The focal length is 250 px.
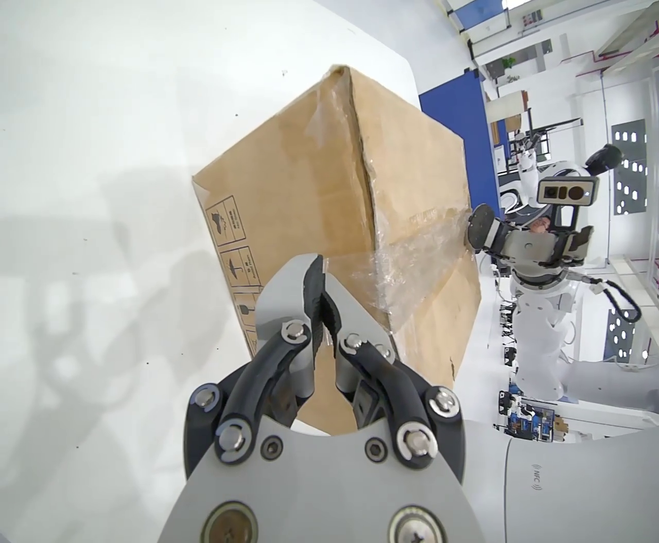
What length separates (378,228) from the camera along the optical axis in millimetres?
127

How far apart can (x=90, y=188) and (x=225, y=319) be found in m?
0.138

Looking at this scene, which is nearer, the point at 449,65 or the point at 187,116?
the point at 187,116

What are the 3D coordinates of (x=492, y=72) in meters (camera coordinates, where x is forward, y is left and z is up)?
(5.412, -4.085, 4.883)

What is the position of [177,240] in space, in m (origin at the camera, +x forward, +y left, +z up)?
(0.199, 0.117, 0.030)

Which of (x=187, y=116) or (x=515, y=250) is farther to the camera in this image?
(x=515, y=250)

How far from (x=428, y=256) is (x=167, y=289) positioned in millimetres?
207

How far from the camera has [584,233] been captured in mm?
246

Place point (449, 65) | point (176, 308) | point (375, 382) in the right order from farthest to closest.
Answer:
point (449, 65), point (176, 308), point (375, 382)

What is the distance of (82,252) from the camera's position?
0.152 m

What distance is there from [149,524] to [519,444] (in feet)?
1.710

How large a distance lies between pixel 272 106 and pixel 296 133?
20.5 centimetres

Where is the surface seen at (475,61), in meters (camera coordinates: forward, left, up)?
(5.232, -3.552, 4.945)

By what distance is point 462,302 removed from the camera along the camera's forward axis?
278mm

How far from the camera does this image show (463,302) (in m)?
0.278

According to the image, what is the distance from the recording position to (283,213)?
15.4cm

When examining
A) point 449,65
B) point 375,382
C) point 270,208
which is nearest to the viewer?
point 375,382

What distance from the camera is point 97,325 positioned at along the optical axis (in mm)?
156

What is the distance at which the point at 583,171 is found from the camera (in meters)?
1.631

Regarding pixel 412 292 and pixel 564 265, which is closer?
pixel 412 292

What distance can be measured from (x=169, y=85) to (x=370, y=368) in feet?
0.877

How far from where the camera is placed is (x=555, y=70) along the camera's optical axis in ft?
15.804

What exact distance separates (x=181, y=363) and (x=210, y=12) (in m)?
0.338
